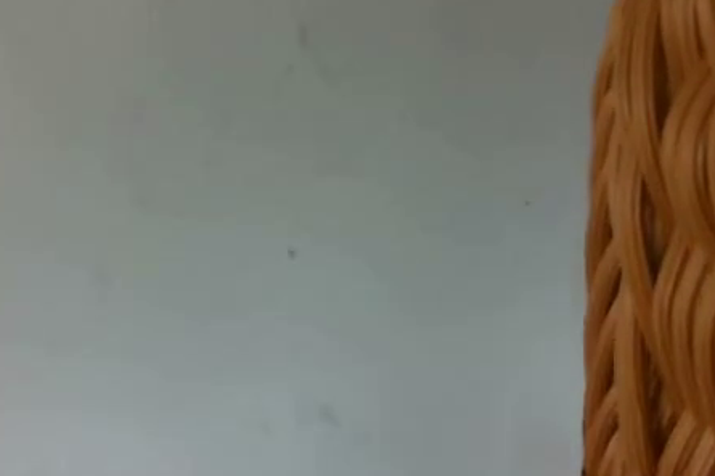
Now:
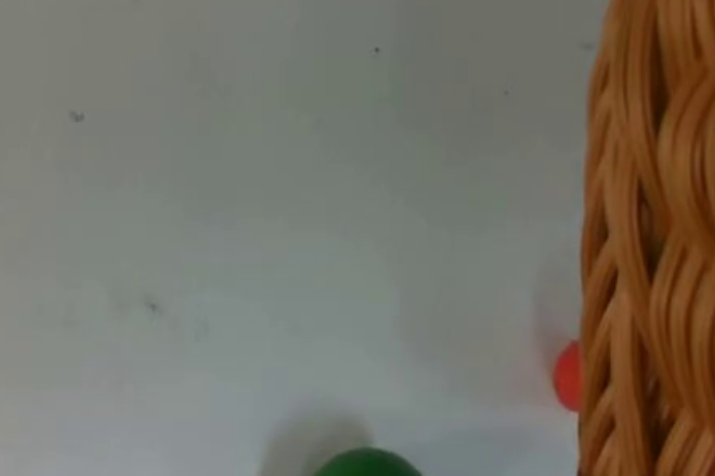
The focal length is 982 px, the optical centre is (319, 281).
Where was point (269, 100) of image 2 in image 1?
[433, 249]
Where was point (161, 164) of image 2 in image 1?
[346, 300]
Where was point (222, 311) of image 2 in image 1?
[377, 425]
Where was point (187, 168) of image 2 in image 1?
[365, 303]
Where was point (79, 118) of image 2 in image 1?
[290, 258]
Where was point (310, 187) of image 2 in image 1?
[456, 323]
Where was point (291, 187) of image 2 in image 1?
[441, 323]
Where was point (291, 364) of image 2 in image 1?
[424, 474]
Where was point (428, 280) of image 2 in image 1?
[536, 407]
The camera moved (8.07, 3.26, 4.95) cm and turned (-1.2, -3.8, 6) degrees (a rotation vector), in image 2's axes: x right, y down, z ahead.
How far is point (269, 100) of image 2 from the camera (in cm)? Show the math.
Match in image 1: (433, 249)
Lens distortion: small
Corrected for the turn = (433, 249) rotated by (1.2, 3.8, -6) degrees = (495, 213)
Shift in x = 495 - 269 = 226 px
Pixels from centre = 495 - 319 = 176 px
Depth = (focal length * move right - pixels from centre * move ahead) / shift = (982 * 8.07 - 176 * 4.95) / 226 = (7924.74 - 871.2) / 226 = 7053.54 / 226 = 31.2 cm
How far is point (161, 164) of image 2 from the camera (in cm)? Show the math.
Match in image 1: (346, 300)
Lens distortion: small
Corrected for the turn = (346, 300) rotated by (1.2, 3.8, -6) degrees = (412, 273)
Shift in x = 412 - 161 = 251 px
Pixels from centre = 412 - 319 = 93 px
Depth = (focal length * move right - pixels from centre * move ahead) / shift = (982 * 8.07 - 93 * 4.95) / 251 = (7924.74 - 460.35) / 251 = 7464.39 / 251 = 29.7 cm
